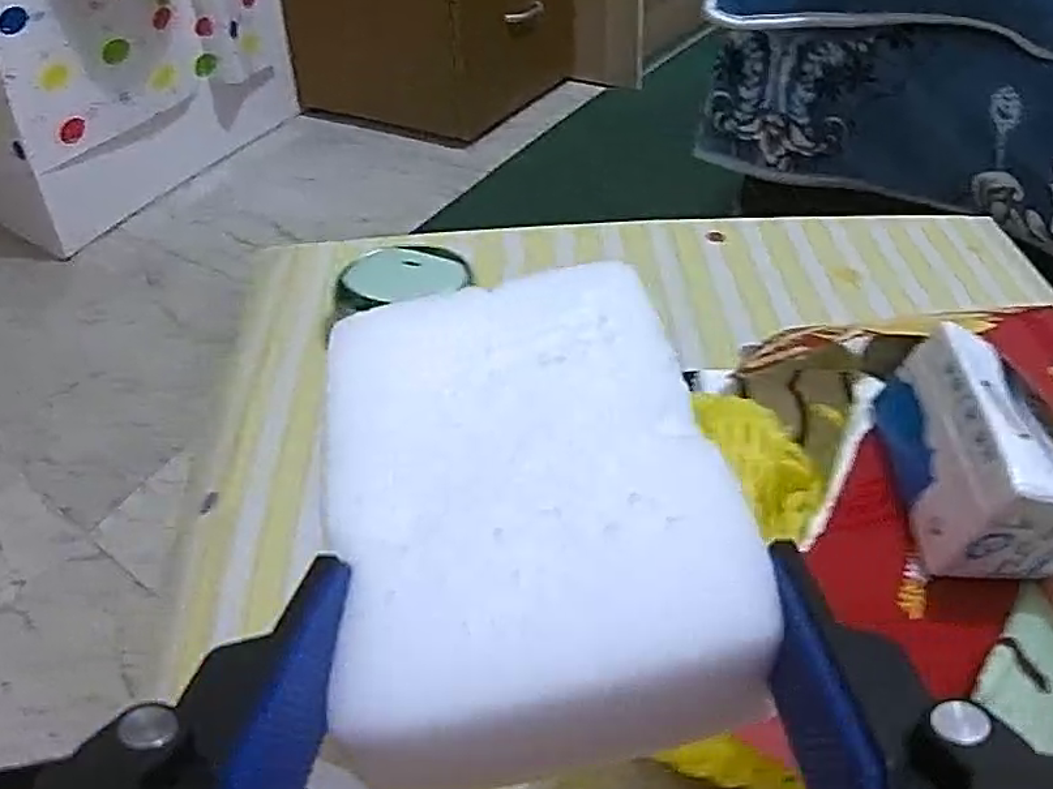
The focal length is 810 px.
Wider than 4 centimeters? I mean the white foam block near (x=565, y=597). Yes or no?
yes
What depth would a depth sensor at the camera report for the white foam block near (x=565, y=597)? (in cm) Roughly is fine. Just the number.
11
